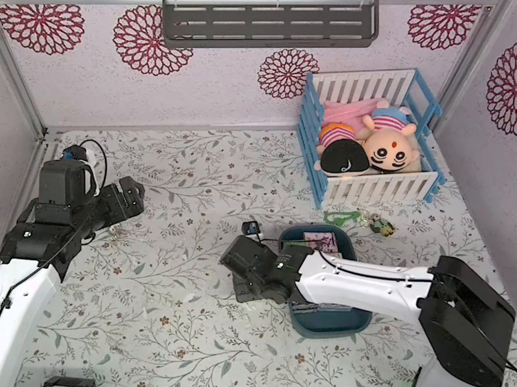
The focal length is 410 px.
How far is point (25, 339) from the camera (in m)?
0.47
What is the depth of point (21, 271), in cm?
49.3
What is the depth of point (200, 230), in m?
1.02
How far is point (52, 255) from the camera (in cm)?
50.7
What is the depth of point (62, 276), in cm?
53.5
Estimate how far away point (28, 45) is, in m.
1.07
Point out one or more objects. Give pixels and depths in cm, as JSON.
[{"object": "pink plush doll", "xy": [345, 118], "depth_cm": 113.9}, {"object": "black-haired plush doll", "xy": [342, 154], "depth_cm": 101.6}, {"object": "blue white toy crib", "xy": [408, 88], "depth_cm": 112.6}, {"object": "peach face plush doll", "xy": [387, 133], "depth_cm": 104.2}, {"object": "sloth figure keychain", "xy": [383, 227], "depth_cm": 100.9}]
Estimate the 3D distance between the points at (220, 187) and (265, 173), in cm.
13.5
